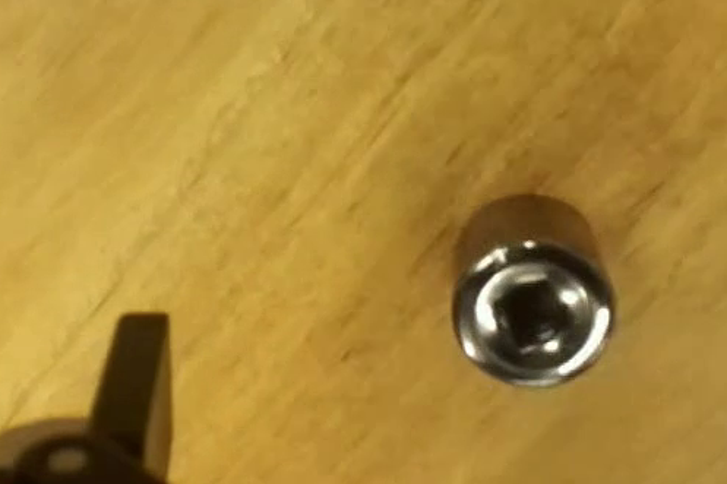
Q1. What gripper opening do I need for the coppery-gold metal cylinder seen at (534, 303) (centimeters)? Roughly is fine. Tell me briefly.
A1. 3 centimetres wide.

Q2. Distance of the coppery-gold metal cylinder seen at (534, 303) from the lens (centimeters)? Roughly is fine. Answer in a sentence.
A2. The depth is 19 centimetres.

